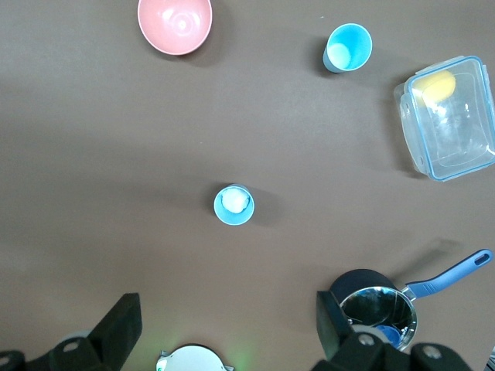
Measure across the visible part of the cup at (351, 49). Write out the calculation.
True size: about 8.1 cm
Opposite edges: (327, 41), (369, 56)
Size in pixels = sqrt((369 - 327)^2 + (56 - 41)^2) = 45 px
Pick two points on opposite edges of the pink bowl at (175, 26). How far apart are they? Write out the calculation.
True size: about 13.1 cm
Opposite edges: (140, 27), (210, 27)
Size in pixels = 210 - 140 = 70 px
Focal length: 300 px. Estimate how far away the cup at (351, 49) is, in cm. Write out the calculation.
Distance = focal length * true size / size in pixels = 300 * 8.1 / 45 = 54.0 cm
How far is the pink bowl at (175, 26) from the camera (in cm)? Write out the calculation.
Distance = focal length * true size / size in pixels = 300 * 13.1 / 70 = 56.1 cm
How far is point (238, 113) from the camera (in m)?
0.61
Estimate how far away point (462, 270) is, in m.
0.56
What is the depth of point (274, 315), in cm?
70.5
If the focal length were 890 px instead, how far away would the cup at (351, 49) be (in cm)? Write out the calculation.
Distance = focal length * true size / size in pixels = 890 * 8.1 / 45 = 160.2 cm
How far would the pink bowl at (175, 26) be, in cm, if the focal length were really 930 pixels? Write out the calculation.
Distance = focal length * true size / size in pixels = 930 * 13.1 / 70 = 174.0 cm
